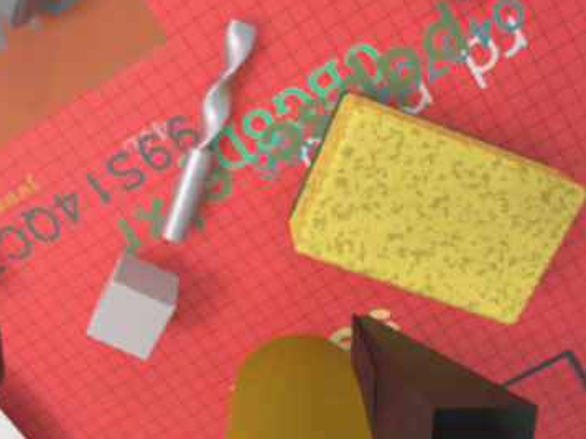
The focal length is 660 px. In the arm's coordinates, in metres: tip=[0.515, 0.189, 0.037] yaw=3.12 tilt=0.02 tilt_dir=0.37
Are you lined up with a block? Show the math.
Block: at (134, 306)
Spot straight below the gripper: (195, 181)
Offset right in the image ≈ -0.026 m
Offset up in the image ≈ -0.049 m
Image right, in the arm's axes = (cos(yaw), sin(yaw)) = (cos(3.12), sin(3.12)) = (-1.000, 0.022)
Image up, in the arm's axes = (-sin(yaw), cos(yaw)) = (-0.022, -1.000)
Move = offset right × image right + offset up × image up = -0.026 × (-1.000, 0.022) + (-0.049) × (-0.022, -1.000) = (0.027, 0.048) m
Target = tip + move = (0.515, 0.189) + (0.027, 0.048) = (0.542, 0.237) m
Distance to move = √(0.027² + 0.048²) = 0.055 m
Lined up (within 0.02 m)? 0.055 ≥ 0.02, so no
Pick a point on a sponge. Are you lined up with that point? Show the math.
Sponge: at (432, 209)
Spot straight below the gripper: (195, 181)
Offset right in the image ≈ 0.091 m
Offset up in the image ≈ -0.006 m
Image right, in the arm's axes = (cos(yaw), sin(yaw)) = (cos(3.12), sin(3.12)) = (-1.000, 0.022)
Image up, in the arm's axes = (-sin(yaw), cos(yaw)) = (-0.022, -1.000)
Move = offset right × image right + offset up × image up = 0.091 × (-1.000, 0.022) + (-0.006) × (-0.022, -1.000) = (-0.091, 0.008) m
Target = tip + move = (0.515, 0.189) + (-0.091, 0.008) = (0.424, 0.197) m
Distance to move = √((-0.091)² + 0.008²) = 0.091 m
Lined up (within 0.02 m)? 0.091 ≥ 0.02, so no
